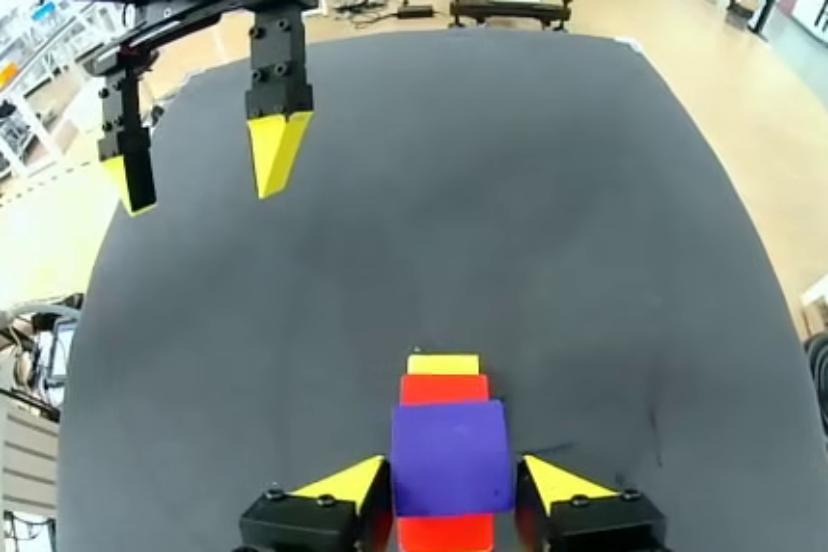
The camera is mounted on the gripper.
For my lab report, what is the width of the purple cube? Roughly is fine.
~1 in
